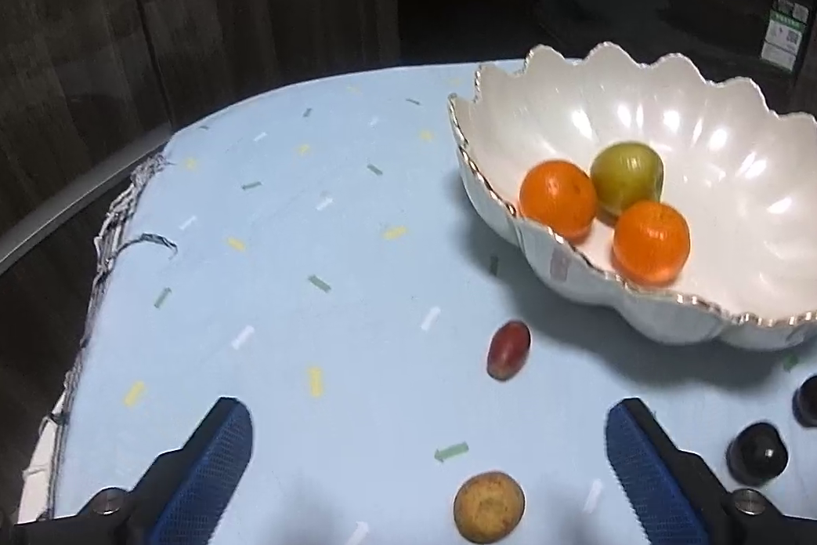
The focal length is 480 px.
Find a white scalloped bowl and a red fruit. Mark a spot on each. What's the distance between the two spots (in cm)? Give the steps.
White scalloped bowl: pixel (784, 241), depth ≈ 25.3 cm
Red fruit: pixel (510, 344), depth ≈ 21.4 cm
Difference across the image ≈ 20.9 cm
Depth difference = 25.3 - 21.4 = 3.9 cm
Distance = √(difference across the image² + depth difference²) = √(20.9² + 3.9²) = 21.3 cm
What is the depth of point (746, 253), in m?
0.25
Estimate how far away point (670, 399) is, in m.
0.20
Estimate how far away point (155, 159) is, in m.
0.35
